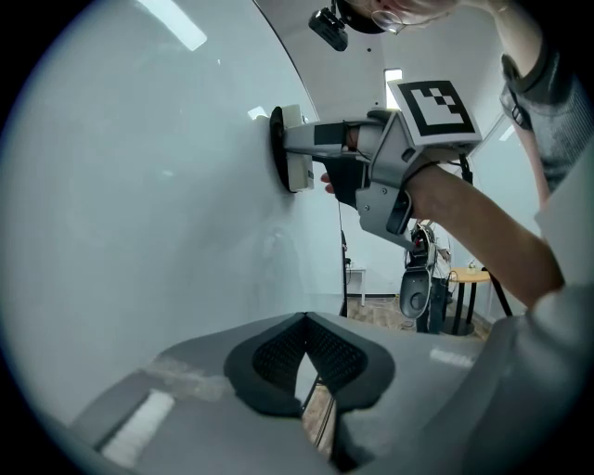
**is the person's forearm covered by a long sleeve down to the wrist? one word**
No

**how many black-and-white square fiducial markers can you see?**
There is one fiducial marker visible.

**distance camera the eraser at (290, 159)**
14.8 centimeters

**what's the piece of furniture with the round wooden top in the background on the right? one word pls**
Table

